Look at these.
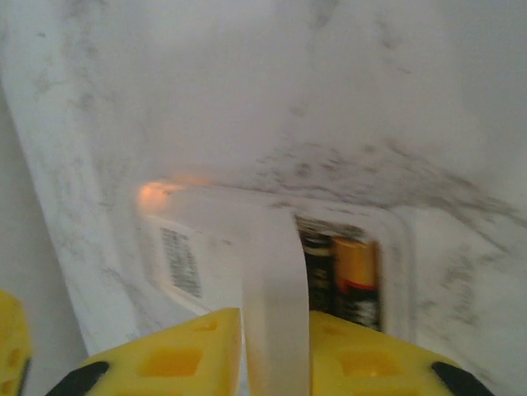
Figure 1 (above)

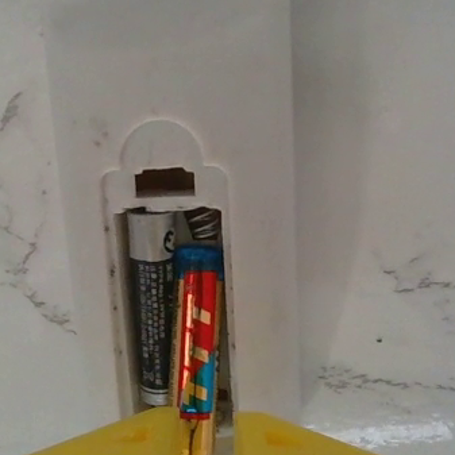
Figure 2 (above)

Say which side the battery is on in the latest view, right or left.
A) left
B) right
A
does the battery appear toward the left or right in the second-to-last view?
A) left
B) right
B
